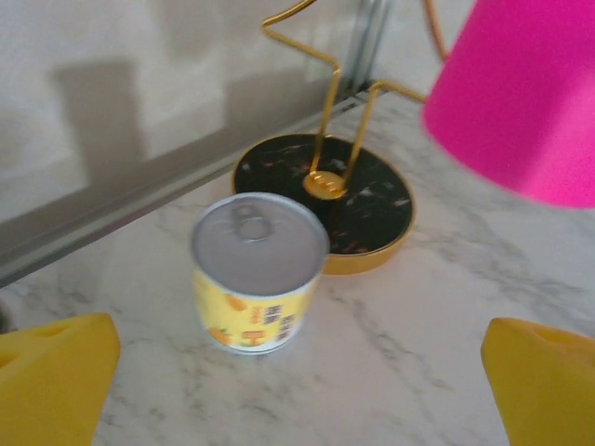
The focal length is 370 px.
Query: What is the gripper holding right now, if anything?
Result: Nothing, it's empty.
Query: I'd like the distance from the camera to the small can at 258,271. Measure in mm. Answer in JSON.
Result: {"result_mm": 179}
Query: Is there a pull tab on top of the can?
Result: Yes, there is.
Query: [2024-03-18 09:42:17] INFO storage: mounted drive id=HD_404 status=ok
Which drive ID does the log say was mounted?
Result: The log says drive HD_404 was mounted.
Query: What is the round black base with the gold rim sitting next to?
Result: It is next to a small can with a yellow label.
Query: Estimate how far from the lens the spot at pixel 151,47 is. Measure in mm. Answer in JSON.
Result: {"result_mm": 283}
